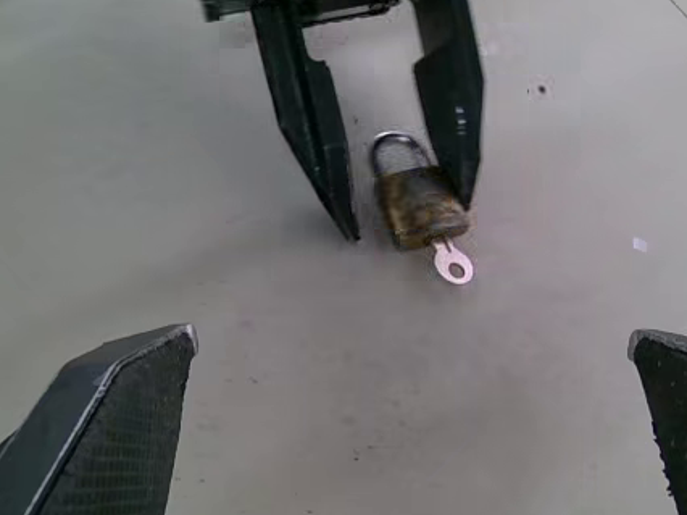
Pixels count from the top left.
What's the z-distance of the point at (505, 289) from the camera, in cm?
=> Somewhere near 20.0 centimetres.
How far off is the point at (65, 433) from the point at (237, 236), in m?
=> About 0.137 metres, straight-line.
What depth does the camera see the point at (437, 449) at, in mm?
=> That's 171 millimetres.
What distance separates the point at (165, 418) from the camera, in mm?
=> I'd estimate 88 millimetres.
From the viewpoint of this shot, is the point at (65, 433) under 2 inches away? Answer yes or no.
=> No
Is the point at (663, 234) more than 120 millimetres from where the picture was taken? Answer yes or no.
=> Yes
